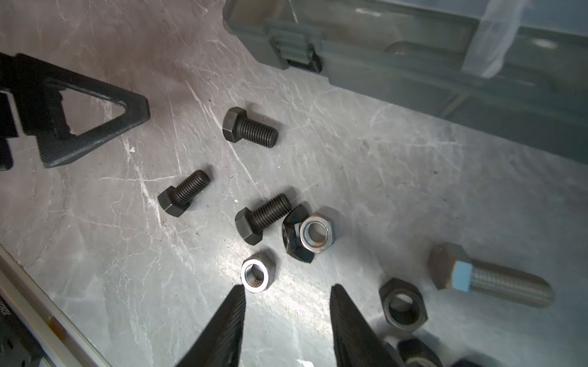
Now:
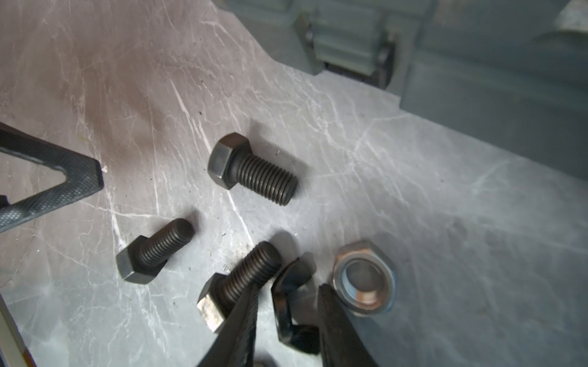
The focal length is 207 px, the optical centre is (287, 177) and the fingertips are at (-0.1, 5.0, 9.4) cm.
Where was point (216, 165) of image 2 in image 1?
[228, 124]
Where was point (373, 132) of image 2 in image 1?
[319, 100]
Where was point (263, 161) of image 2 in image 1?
[256, 122]
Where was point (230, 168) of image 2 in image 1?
[236, 128]
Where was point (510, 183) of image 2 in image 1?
[386, 117]
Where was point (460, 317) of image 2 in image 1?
[369, 192]
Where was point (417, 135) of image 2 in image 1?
[342, 99]
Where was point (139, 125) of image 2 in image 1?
[161, 114]
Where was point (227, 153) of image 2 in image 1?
[234, 117]
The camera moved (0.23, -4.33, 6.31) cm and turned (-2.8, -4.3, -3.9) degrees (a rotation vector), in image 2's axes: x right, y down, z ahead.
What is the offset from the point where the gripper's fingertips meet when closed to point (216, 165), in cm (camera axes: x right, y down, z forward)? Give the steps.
In image 1: (228, 124)
Lens distortion: small
Without the rotation = (228, 124) rotated by (2.8, 4.3, 3.9) degrees = (248, 111)
Disparity in y = 111 - 165 = -54 px
Pixels from centre = 111 - 177 = -66 px
Depth = (focal length * move down - pixels from centre * move ahead) / disparity = (207 * (-4.33) - (-66) * 6.31) / (-54) = (-896.31 - (-416.46)) / (-54) = -479.85 / (-54) = 8.9 cm
Right of the camera = (x - centre x) * depth / focal length = (216 - 287) * 8.9 / 207 = -3.1 cm
Down from the camera = (y - centre y) * depth / focal length = (165 - 177) * 8.9 / 207 = -0.5 cm
From the fingertips = (right, down, depth) - fingertips = (-3.1, -0.5, 8.9) - (-0.1, 5.0, 9.4) = (-3.0, -5.5, -0.5) cm
Is that point where the fingertips would close? no
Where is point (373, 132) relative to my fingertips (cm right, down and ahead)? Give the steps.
In image 1: (319, 100)
Lens distortion: small, but non-square pixels can throw off triangulation
Depth by eye ≈ 9.3 cm
Right of the camera = (x - centre x) * depth / focal length = (373 - 287) * 9.3 / 207 = 3.9 cm
Down from the camera = (y - centre y) * depth / focal length = (132 - 177) * 9.3 / 207 = -2.0 cm
From the fingertips = (right, down, depth) - fingertips = (3.9, -2.0, 9.3) - (-0.1, 5.0, 9.4) = (4.0, -7.0, -0.1) cm
Is that point where the fingertips would close? no
